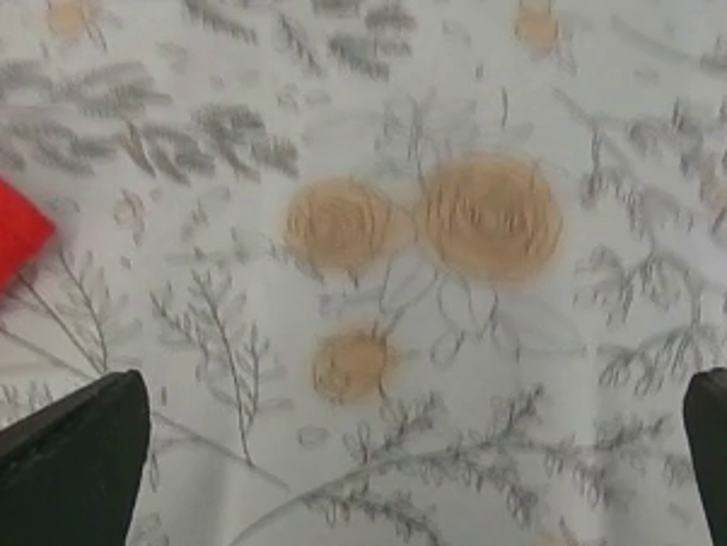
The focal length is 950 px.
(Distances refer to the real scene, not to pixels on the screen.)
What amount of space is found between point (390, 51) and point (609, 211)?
80 millimetres

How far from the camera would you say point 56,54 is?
27.8 centimetres

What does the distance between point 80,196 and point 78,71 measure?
0.135 ft

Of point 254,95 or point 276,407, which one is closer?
point 276,407

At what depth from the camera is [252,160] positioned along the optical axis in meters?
0.265

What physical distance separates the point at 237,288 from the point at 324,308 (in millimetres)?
23

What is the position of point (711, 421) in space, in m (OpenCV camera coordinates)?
(0.052, 0.022, 0.138)

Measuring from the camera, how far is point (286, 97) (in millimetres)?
273

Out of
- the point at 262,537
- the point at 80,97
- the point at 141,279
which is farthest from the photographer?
the point at 80,97

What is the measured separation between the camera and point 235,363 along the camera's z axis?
241 millimetres

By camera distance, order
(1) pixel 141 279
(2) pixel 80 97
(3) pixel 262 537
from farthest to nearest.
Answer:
(2) pixel 80 97
(1) pixel 141 279
(3) pixel 262 537

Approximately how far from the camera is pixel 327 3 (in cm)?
28.7

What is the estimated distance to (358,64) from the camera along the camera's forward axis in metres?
0.278

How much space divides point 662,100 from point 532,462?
116 millimetres

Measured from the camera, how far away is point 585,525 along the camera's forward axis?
225 mm

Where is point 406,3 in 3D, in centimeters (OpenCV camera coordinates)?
(1.3, -8.2, 28.7)

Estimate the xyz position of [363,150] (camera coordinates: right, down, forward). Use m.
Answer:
(0.000, -0.034, 0.266)

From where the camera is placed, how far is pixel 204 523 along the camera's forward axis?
22.5 cm

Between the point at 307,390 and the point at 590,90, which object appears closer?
the point at 307,390

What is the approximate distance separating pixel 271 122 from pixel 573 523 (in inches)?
5.34

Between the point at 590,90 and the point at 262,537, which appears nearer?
the point at 262,537

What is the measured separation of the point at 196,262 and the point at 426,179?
0.066m

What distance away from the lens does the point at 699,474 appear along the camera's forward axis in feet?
0.479
